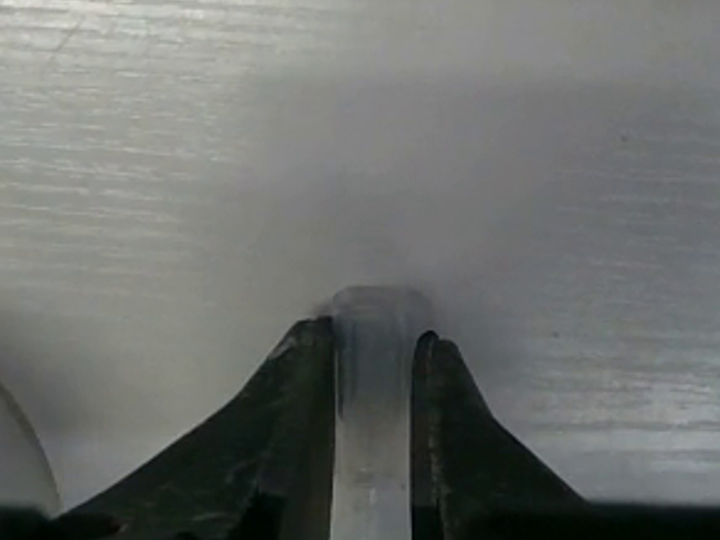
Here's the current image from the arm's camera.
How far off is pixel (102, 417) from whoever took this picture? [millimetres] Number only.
157

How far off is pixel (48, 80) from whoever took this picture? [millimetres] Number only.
140

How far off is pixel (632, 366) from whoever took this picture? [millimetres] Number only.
153

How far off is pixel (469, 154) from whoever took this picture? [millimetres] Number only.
142

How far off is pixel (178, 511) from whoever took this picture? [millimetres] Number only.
80

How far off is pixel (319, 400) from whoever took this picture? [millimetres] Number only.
118

